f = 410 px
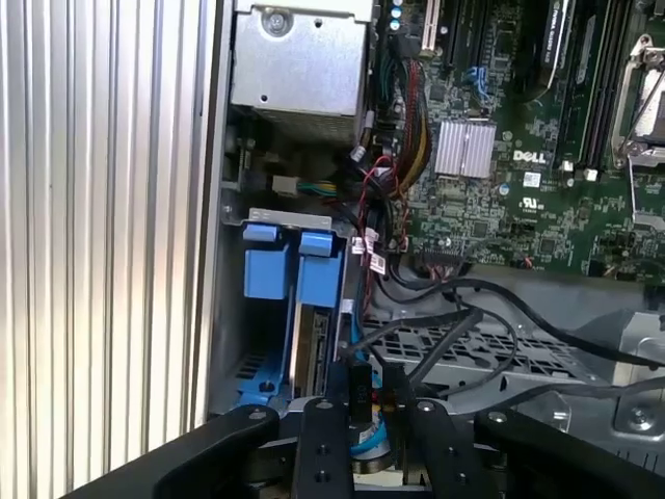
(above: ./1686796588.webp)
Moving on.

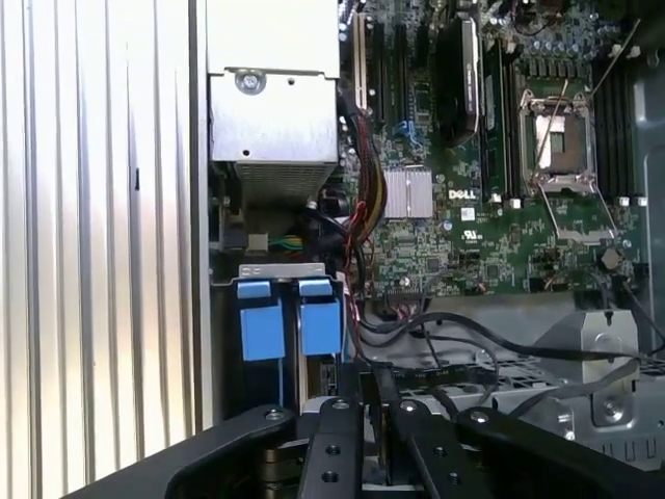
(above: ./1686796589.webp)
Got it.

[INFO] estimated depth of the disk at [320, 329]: 8.3 inches
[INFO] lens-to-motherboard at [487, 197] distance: 14.6 inches
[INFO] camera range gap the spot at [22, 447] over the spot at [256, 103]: 4.7 inches
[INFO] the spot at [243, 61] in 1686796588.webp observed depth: 7.8 inches
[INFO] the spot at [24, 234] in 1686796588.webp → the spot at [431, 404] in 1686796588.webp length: 16.8 inches
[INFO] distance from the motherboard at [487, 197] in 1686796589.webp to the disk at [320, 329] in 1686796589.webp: 9.3 inches
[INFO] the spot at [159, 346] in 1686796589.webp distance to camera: 13.7 inches
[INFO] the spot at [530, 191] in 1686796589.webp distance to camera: 15.2 inches
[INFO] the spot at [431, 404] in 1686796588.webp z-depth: 4.2 inches
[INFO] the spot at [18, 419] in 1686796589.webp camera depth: 12.7 inches
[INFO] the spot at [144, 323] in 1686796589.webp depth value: 13.6 inches
